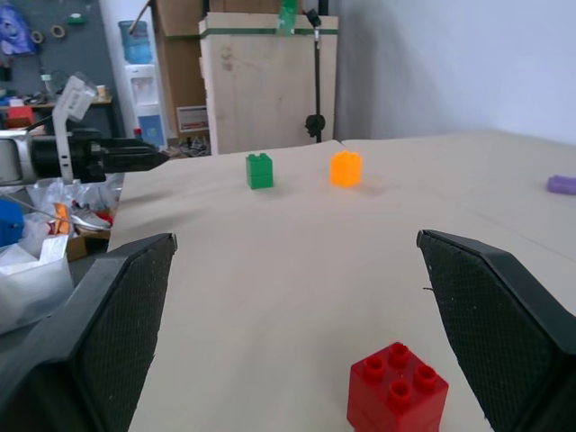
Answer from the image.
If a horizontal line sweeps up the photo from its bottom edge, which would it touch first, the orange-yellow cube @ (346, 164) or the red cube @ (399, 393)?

The red cube.

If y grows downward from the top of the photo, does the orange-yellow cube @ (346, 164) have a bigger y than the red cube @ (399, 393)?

No.

